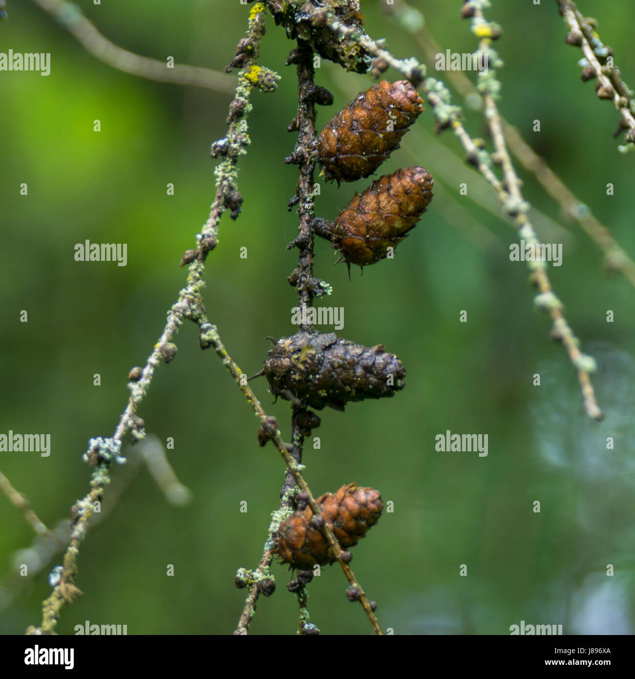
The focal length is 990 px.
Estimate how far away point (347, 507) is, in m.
0.234
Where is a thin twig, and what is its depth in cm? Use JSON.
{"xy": [174, 323], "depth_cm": 21.7}
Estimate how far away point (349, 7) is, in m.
0.245
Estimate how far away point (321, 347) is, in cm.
24.0
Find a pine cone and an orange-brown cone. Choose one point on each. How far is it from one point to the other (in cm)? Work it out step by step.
Pine cone: pixel (331, 370), depth ~ 23.8 cm
Orange-brown cone: pixel (338, 518), depth ~ 23.3 cm
Offset in the image plane ~ 3.5 cm
Depth offset = 23.8 - 23.3 = 0.5 cm
Straight-line distance = sqrt(offset in the image plane**2 + depth offset**2) = sqrt(3.5**2 + 0.5**2) = 3.5 cm
